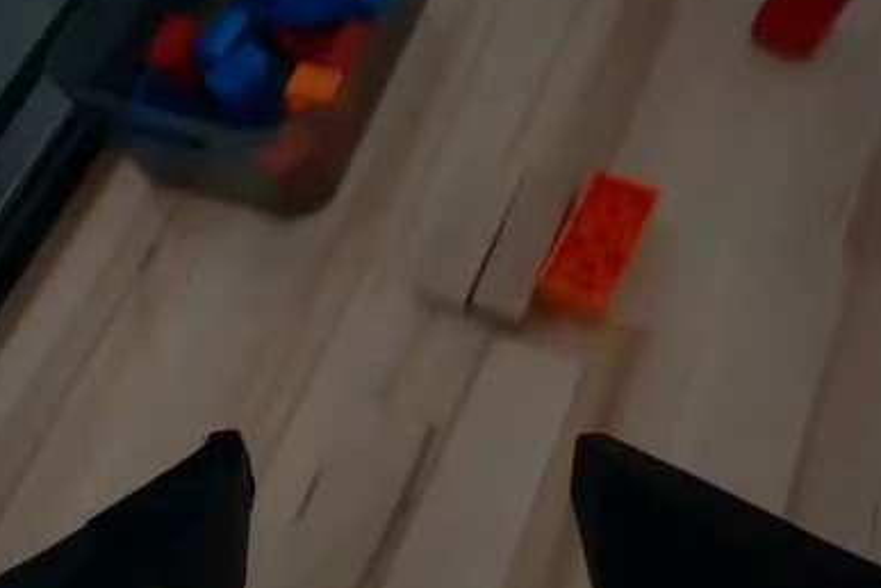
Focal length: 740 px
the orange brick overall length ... 7.0 centimetres.
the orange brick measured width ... 3.4 centimetres.
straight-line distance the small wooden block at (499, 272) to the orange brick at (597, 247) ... 4.5 centimetres.
